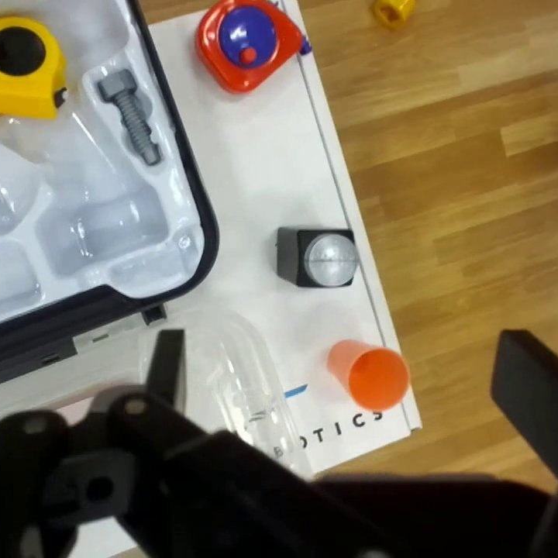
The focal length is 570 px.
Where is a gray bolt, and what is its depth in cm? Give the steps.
Pixel: (130, 115)
Endpoints: (112, 73), (151, 165)
Size in pixels = √((151 − 112)² + (165 − 73)²) = 100 px
Real size ≈ 5.2 cm
Distance from the camera = focal length × real size / size in pixels = 570 × 5.2 / 100 = 29.6 cm
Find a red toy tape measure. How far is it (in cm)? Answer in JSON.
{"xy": [243, 45], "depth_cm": 33.7}
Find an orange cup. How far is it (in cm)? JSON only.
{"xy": [360, 373], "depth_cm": 35.3}
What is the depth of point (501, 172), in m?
0.532
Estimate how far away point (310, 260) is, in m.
0.325
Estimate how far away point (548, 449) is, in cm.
13.3
